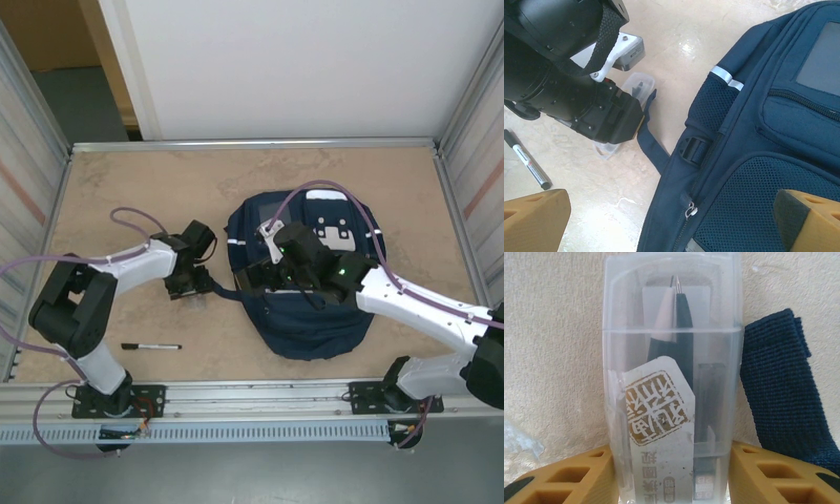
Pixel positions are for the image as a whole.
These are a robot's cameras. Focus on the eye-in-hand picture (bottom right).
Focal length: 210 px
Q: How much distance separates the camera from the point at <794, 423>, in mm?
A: 71 mm.
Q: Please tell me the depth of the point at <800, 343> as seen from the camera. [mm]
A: 66 mm.
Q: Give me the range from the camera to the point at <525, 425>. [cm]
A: 8.8 cm.
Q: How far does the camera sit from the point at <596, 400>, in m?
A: 0.085 m.
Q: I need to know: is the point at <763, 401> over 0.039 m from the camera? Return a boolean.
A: True
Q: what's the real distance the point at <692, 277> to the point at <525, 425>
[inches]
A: 3.5 in.
